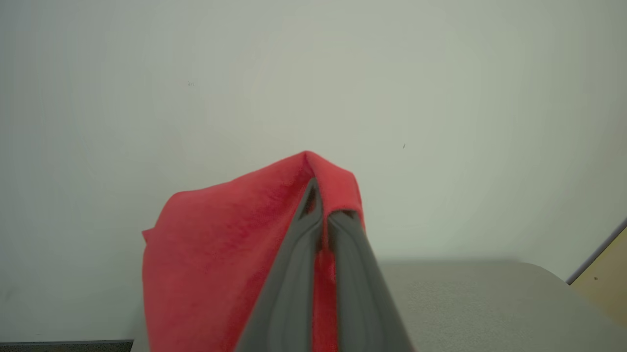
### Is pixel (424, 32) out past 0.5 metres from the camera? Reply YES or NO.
NO

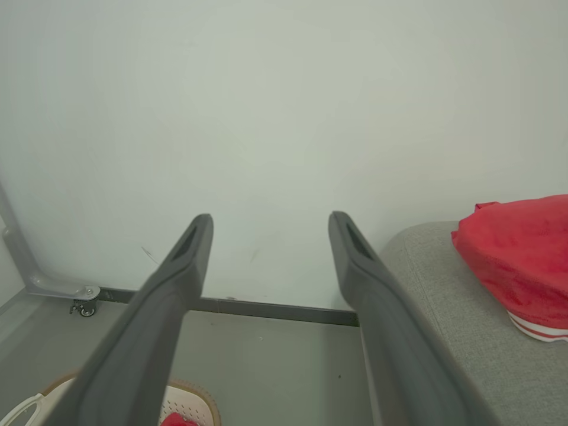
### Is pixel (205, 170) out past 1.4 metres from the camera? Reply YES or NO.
NO

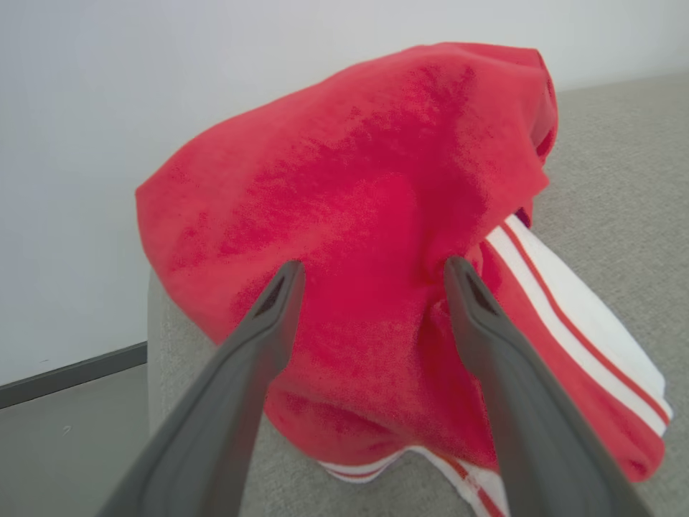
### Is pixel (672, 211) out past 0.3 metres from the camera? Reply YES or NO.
NO

